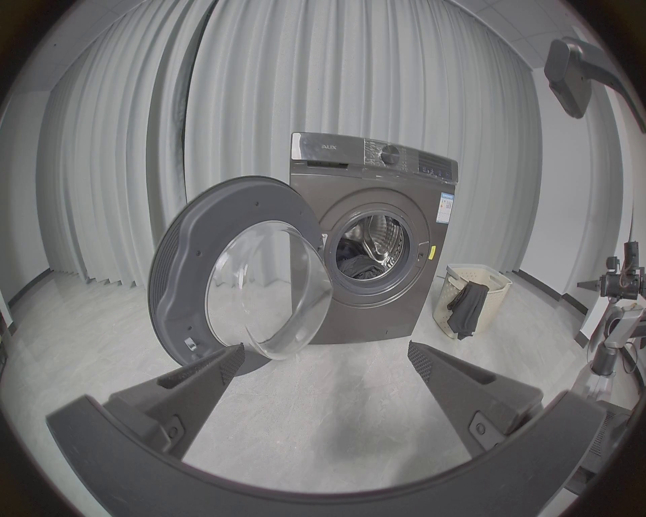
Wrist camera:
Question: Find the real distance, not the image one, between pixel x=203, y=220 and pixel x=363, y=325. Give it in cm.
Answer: 71.2cm.

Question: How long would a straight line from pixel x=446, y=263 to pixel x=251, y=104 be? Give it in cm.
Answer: 186.0cm.

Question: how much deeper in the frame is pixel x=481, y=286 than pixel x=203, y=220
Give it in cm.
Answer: 40.8cm.

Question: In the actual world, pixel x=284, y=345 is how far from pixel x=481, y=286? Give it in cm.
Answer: 85.9cm.

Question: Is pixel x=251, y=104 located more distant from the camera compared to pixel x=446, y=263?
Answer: Nope.

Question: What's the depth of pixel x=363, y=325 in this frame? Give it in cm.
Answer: 72.5cm.

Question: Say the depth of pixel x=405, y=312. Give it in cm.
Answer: 72.2cm.

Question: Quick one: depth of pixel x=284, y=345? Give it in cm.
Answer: 37.8cm.

